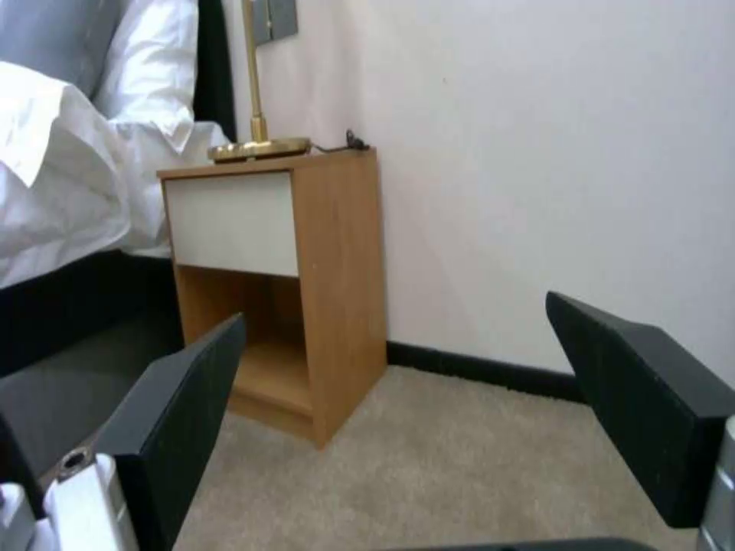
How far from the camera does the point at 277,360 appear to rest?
93.9cm

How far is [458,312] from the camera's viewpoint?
0.911m

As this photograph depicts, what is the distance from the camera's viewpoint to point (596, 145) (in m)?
0.710

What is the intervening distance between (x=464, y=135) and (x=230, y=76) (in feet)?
2.340

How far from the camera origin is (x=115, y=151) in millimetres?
733

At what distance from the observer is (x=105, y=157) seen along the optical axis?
69.6 cm

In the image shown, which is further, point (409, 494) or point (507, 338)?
point (507, 338)

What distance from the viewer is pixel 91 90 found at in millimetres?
920

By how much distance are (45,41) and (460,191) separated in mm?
972

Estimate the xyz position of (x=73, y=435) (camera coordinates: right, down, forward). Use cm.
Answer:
(-64.5, 26.9, 82.4)

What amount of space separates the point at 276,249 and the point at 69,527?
2.175 feet

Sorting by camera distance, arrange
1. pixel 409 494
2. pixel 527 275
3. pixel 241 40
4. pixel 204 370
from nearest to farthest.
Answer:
pixel 204 370 → pixel 409 494 → pixel 527 275 → pixel 241 40

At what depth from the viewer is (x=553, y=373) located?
2.702ft

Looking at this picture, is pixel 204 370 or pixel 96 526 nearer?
pixel 96 526

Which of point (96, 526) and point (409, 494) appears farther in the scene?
point (409, 494)

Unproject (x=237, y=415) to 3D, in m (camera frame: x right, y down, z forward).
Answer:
(-0.303, 0.252, 0.879)

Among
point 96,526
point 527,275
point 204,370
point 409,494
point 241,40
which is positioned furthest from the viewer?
point 241,40

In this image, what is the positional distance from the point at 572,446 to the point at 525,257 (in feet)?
0.962

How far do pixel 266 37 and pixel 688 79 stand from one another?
944mm

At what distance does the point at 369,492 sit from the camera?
0.660 m

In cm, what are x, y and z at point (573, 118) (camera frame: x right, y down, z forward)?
(39.5, -22.2, 72.1)

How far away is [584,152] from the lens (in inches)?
28.41

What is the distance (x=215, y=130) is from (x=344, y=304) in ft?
1.944
